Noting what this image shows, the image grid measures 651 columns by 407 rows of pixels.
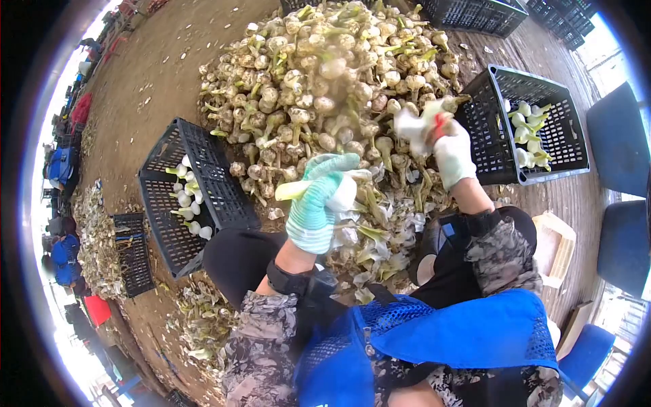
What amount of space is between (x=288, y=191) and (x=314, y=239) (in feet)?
0.212

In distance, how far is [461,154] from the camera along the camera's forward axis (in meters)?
0.259

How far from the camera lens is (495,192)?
0.550m

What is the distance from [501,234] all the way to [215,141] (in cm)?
85.9

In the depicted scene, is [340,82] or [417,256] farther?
[417,256]

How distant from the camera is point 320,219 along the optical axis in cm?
24.0

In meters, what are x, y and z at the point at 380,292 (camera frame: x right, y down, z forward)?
(0.078, 0.179, 0.416)

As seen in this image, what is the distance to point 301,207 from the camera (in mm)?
226

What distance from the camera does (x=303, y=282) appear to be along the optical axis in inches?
10.21

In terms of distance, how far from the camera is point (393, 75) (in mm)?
509

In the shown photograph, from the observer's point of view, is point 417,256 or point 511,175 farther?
point 417,256

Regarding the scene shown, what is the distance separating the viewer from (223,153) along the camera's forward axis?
647mm

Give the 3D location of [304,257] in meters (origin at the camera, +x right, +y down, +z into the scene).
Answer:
(-0.053, 0.065, 0.268)

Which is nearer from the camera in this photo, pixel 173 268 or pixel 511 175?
pixel 511 175

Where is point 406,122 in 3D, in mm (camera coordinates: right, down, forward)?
(106, -145, 323)

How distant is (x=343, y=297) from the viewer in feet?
2.110

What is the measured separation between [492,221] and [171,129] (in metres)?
0.817

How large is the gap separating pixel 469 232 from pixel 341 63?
48.6 cm

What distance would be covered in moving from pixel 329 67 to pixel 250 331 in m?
0.588

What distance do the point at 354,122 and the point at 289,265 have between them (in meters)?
0.443

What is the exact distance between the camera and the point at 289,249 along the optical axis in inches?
10.17
